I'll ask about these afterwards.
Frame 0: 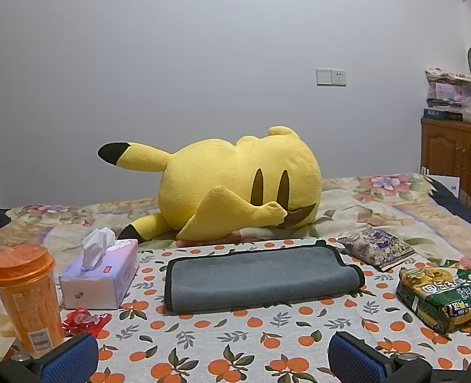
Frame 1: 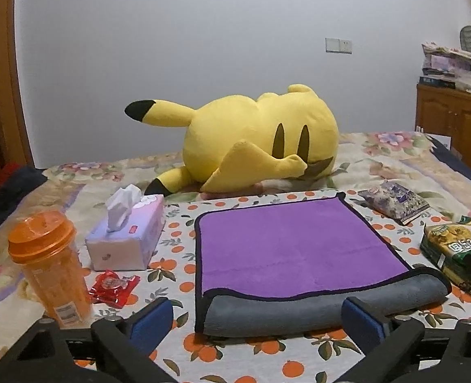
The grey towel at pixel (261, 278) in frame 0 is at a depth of 21.5 inches.
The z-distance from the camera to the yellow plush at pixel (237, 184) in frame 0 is 31.5 inches.
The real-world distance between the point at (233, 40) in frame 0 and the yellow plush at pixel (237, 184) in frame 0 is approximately 48.8 inches.
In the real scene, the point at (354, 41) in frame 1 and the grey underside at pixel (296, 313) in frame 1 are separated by 71.7 inches, point to point.
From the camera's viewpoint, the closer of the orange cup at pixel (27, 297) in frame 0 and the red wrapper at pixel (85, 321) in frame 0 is the orange cup.
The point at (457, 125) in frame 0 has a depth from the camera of 63.5 inches.
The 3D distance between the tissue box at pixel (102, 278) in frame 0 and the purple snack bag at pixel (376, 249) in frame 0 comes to 18.5 inches.
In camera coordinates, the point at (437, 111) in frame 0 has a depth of 70.1 inches.
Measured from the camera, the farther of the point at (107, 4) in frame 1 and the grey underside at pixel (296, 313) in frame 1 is the point at (107, 4) in frame 1.
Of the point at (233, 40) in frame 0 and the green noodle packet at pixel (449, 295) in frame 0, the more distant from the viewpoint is the point at (233, 40) in frame 0.
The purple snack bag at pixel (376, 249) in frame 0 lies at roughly 24.1 inches from the camera.
